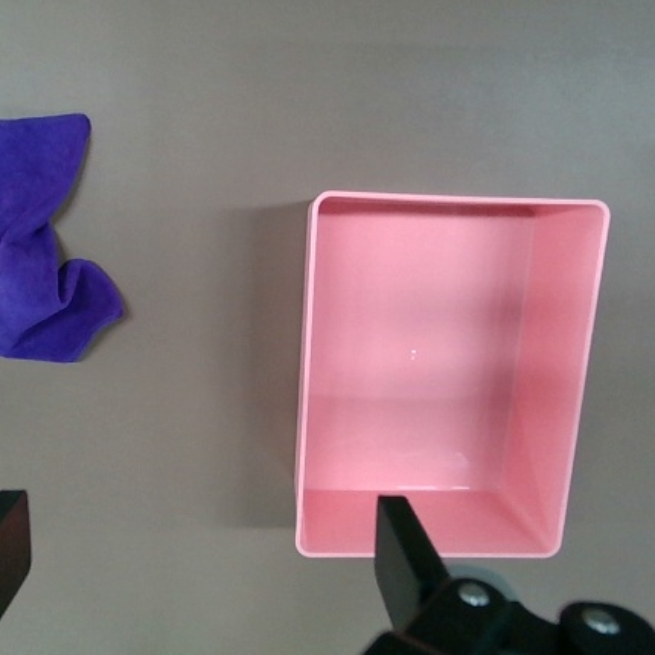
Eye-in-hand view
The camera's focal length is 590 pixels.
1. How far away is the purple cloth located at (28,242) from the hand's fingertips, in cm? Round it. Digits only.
44
